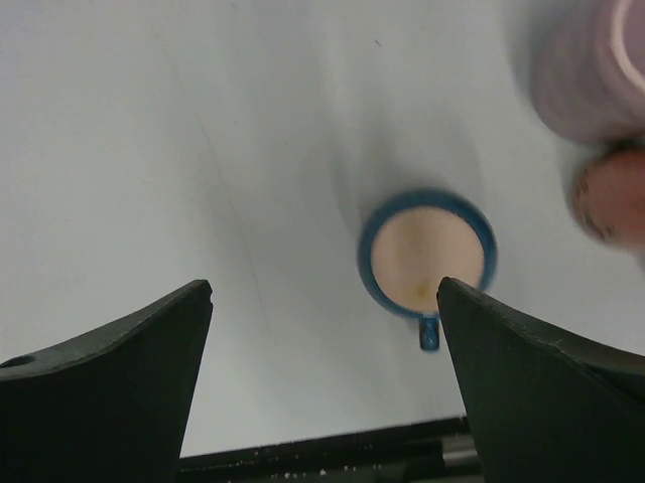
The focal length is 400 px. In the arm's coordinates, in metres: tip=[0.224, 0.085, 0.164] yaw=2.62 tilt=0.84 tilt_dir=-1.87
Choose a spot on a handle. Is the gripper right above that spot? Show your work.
Handle: pixel (428, 324)
Where the gripper would land: (363, 260)
Error right in the image ≈ 0.039 m
Error up in the image ≈ -0.042 m
Image right, in the arm's axes = (cos(yaw), sin(yaw)) = (cos(2.62), sin(2.62)) = (-0.867, 0.498)
Image up, in the arm's axes = (-sin(yaw), cos(yaw)) = (-0.498, -0.867)
Move = error right * image right + error up * image up = 0.039 * (-0.867, 0.498) + (-0.042) * (-0.498, -0.867) = (-0.013, 0.056) m
Target = tip + move = (0.224, 0.085) + (-0.013, 0.056) = (0.211, 0.141) m
Length of the move = sqrt((-0.013)^2 + 0.056^2) = 0.057 m
Lined up (within 0.02 m)? 0.057 >= 0.02, so no
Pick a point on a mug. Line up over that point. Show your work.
Mug: pixel (426, 236)
Where the gripper would land: (363, 260)
Error right in the image ≈ 0.038 m
Error up in the image ≈ 0.015 m
Image right, in the arm's axes = (cos(yaw), sin(yaw)) = (cos(2.62), sin(2.62)) = (-0.867, 0.498)
Image up, in the arm's axes = (-sin(yaw), cos(yaw)) = (-0.498, -0.867)
Move = error right * image right + error up * image up = 0.038 * (-0.867, 0.498) + 0.015 * (-0.498, -0.867) = (-0.040, 0.006) m
Target = tip + move = (0.224, 0.085) + (-0.040, 0.006) = (0.184, 0.091) m
Length of the move = sqrt((-0.040)^2 + 0.006^2) = 0.040 m
Lined up to begin with (within 0.02 m)? 0.040 >= 0.02, so no
